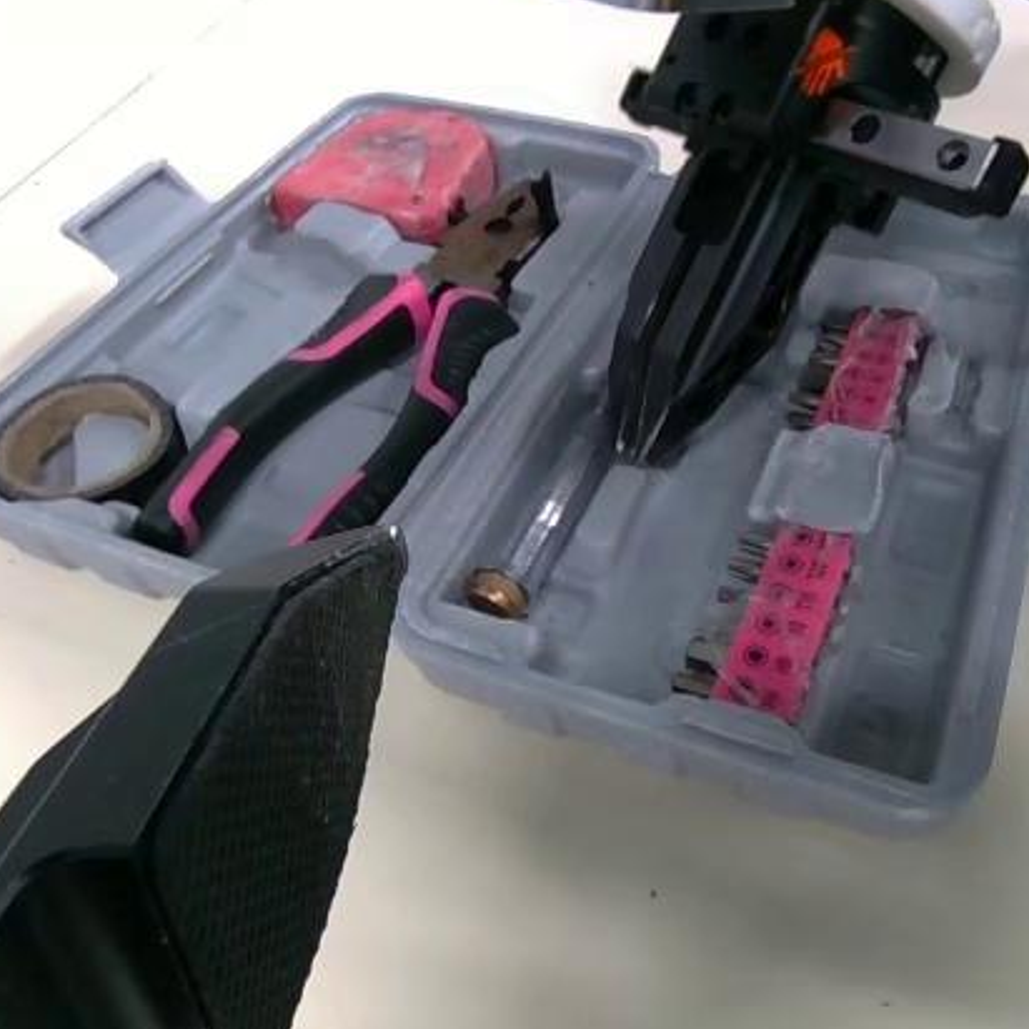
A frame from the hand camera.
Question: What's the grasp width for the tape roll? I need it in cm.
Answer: 4.5 cm

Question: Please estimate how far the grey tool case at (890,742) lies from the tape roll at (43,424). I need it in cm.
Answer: 21.3 cm

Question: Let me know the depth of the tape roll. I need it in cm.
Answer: 24.3 cm

